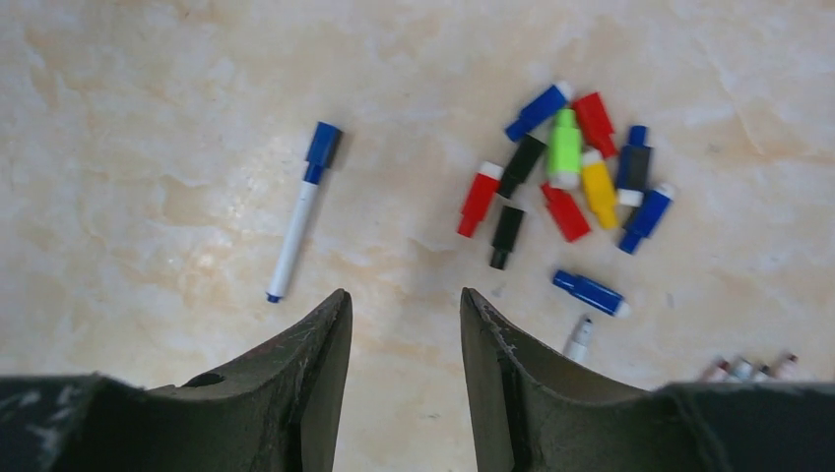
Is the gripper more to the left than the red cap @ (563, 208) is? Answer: Yep
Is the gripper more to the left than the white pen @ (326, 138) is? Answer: Nope
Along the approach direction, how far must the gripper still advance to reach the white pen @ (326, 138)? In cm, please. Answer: 10.8 centimeters
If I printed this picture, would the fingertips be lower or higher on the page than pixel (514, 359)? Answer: Higher
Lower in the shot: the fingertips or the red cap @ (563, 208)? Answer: The fingertips
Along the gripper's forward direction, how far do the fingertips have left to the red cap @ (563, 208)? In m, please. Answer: 0.072 meters
